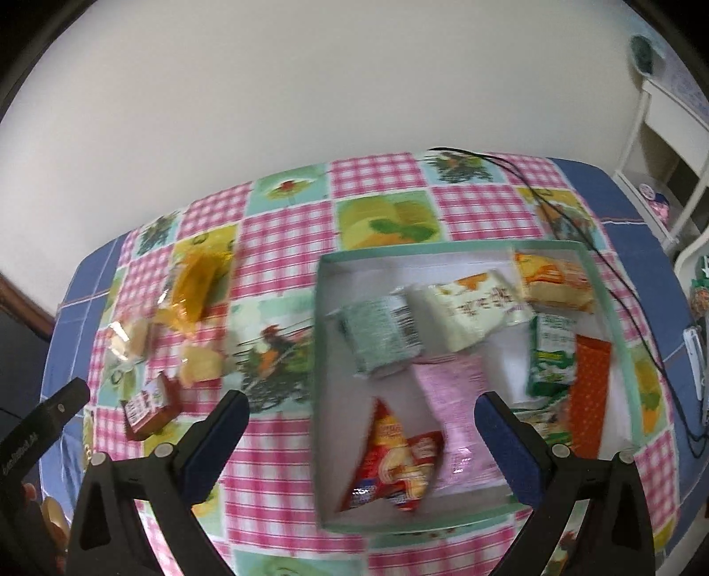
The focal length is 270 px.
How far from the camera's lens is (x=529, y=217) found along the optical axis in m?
0.273

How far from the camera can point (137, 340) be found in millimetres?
235

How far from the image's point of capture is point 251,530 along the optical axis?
0.163 meters

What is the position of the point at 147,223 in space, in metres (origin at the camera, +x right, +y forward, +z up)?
(-0.401, 0.379, 0.168)

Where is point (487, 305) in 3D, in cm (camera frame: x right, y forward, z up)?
(10.7, 21.1, 0.5)

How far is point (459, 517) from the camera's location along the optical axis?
5.67 inches

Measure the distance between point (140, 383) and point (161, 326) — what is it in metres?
0.077

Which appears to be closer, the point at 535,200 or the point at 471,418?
the point at 471,418

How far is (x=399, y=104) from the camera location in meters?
0.293

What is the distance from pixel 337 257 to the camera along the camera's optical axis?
247mm

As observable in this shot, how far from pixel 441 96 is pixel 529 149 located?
0.626ft

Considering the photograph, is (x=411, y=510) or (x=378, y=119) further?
(x=378, y=119)

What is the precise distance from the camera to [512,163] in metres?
0.325

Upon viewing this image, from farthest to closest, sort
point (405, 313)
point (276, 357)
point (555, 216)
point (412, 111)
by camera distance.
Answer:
point (412, 111) > point (555, 216) > point (276, 357) > point (405, 313)

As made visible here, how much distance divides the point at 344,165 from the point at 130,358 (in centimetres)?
37.4

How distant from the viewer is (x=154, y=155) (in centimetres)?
29.3

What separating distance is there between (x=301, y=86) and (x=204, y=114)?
146mm
